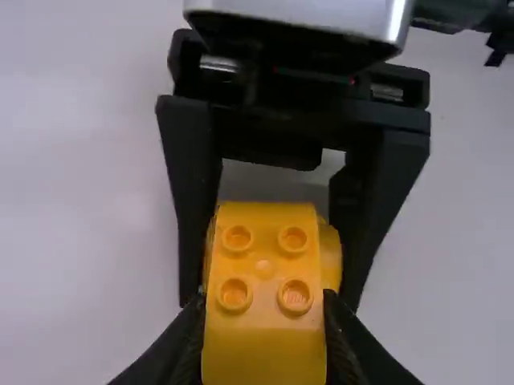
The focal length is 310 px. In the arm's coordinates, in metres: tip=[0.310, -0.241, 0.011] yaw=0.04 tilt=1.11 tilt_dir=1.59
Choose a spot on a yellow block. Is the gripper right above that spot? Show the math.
Yellow block: at (274, 256)
Spot straight below the gripper: (265, 309)
Error right in the picture ≈ 0.002 m
Error up in the picture ≈ 0.011 m
Picture right, in the arm's axes = (cos(yaw), sin(yaw)) = (cos(0.04), sin(0.04)) = (0.999, 0.040)
Picture up, in the arm's axes = (-sin(yaw), cos(yaw)) = (-0.040, 0.999)
Move = error right · picture right + error up · picture up = 0.002 · (0.999, 0.040) + 0.011 · (-0.040, 0.999) = (0.002, 0.011) m
Target = tip + move = (0.310, -0.241) + (0.002, 0.011) = (0.312, -0.230) m
Distance to move = √(0.002² + 0.011²) = 0.011 m
Lined up (within 0.02 m)? 0.011 < 0.02, so yes
